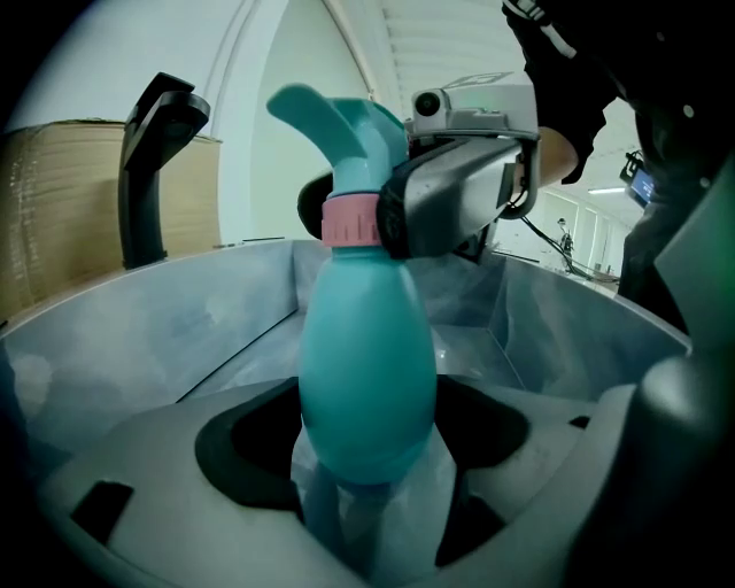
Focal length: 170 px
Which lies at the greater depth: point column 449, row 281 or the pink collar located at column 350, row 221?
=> Point column 449, row 281.
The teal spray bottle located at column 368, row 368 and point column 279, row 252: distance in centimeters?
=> Around 26.6 cm.
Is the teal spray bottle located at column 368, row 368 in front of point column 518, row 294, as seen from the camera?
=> Yes.
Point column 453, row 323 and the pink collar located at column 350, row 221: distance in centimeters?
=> Around 27.3 cm.
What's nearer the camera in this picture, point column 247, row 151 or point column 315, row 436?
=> Point column 315, row 436.
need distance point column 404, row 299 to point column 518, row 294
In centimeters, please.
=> Around 21.2 cm.
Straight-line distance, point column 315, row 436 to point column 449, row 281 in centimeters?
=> Around 25.2 cm.
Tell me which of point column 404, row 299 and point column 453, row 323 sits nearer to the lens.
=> Point column 404, row 299.
